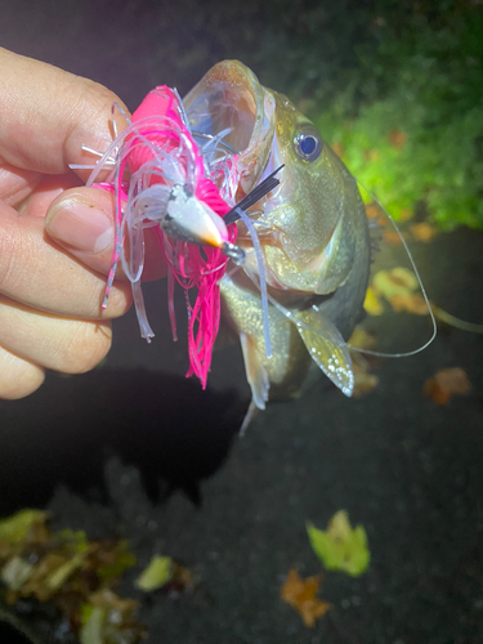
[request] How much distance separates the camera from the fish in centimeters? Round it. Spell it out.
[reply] fifteen centimetres
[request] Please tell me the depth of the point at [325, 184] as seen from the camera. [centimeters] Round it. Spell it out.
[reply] seventeen centimetres
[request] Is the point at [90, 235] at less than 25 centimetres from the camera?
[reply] yes
